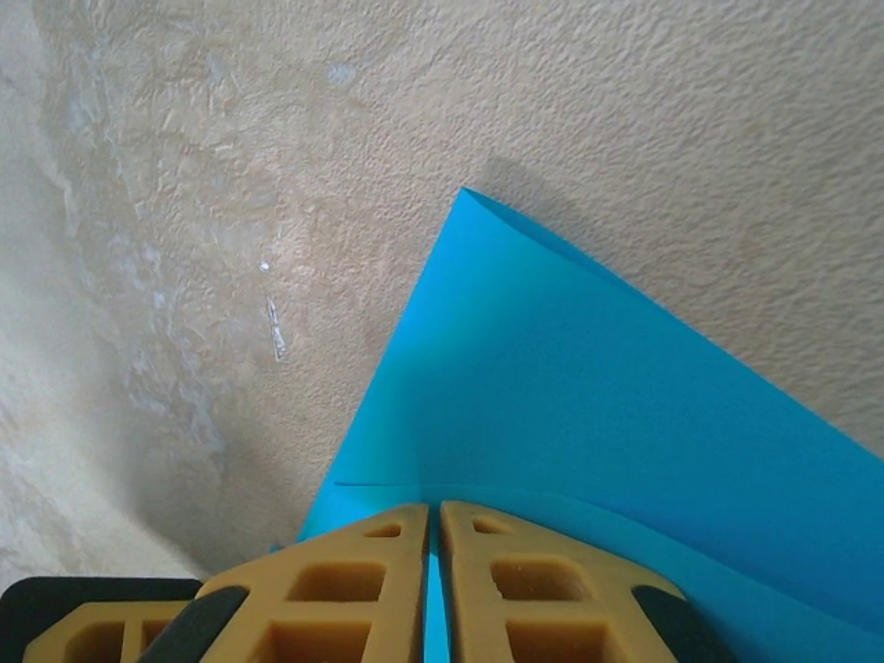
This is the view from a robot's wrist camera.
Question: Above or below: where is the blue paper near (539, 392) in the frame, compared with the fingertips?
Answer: The blue paper near (539, 392) appears above the fingertips in the frame.

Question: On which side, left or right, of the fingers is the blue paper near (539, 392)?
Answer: My answer: right.

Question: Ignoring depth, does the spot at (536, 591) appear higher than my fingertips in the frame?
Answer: No.

